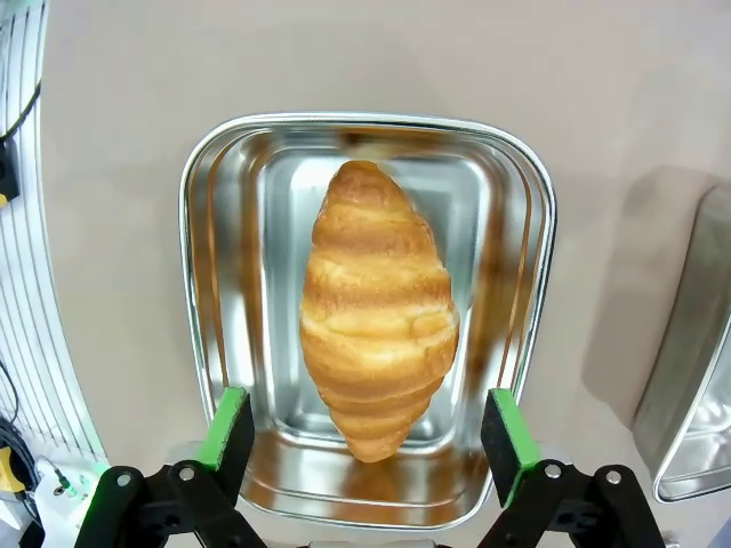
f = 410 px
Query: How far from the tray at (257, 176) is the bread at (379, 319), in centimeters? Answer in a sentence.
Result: The direct distance between the bread at (379, 319) and the tray at (257, 176) works out to 8 centimeters.
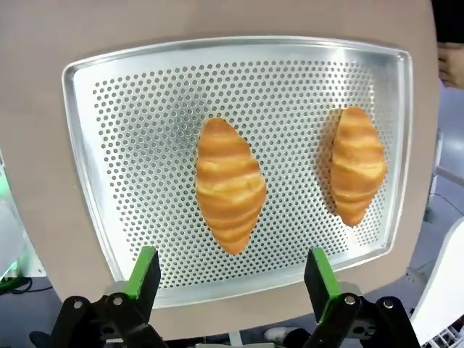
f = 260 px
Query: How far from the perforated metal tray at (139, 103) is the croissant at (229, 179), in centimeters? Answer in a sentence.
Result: The direct distance between the croissant at (229, 179) and the perforated metal tray at (139, 103) works out to 12 centimeters.
